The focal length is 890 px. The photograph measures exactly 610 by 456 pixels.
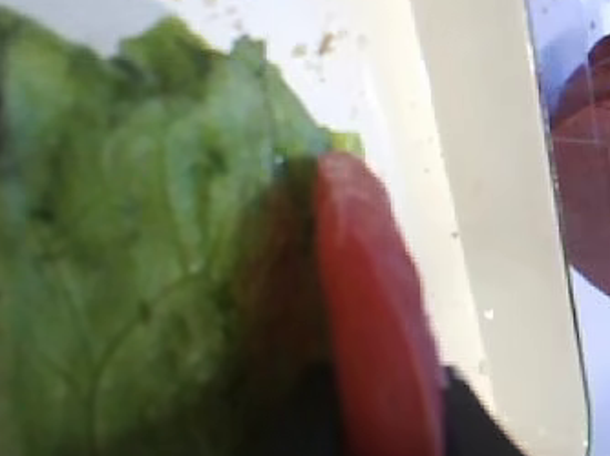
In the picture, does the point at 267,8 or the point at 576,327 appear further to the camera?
the point at 576,327

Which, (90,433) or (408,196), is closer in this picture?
(90,433)

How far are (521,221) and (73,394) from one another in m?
0.138

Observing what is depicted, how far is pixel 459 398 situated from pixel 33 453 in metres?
0.050

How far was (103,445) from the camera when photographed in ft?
0.354

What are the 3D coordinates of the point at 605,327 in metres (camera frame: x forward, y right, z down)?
(0.240, 0.082, 0.027)

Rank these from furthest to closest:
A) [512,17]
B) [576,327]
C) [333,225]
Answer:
[576,327], [512,17], [333,225]

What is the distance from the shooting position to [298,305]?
0.114 meters

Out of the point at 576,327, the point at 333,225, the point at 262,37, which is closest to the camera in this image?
the point at 333,225

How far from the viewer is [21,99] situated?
0.326 feet

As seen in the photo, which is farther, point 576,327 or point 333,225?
point 576,327

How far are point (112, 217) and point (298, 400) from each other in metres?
0.030

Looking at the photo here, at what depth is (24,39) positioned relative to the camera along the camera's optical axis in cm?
10.0

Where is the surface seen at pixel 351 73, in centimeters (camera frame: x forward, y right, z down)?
(18.7, 1.0, -3.2)

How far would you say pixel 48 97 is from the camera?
0.100 meters

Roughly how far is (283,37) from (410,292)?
85 millimetres

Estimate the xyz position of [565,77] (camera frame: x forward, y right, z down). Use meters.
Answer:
(0.206, 0.061, -0.035)

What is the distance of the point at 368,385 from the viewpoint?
95mm

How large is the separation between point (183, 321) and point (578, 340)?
152mm

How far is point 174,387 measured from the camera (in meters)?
0.108

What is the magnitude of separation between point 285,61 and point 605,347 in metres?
0.129

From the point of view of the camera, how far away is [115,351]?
0.106 metres

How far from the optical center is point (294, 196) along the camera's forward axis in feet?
0.377
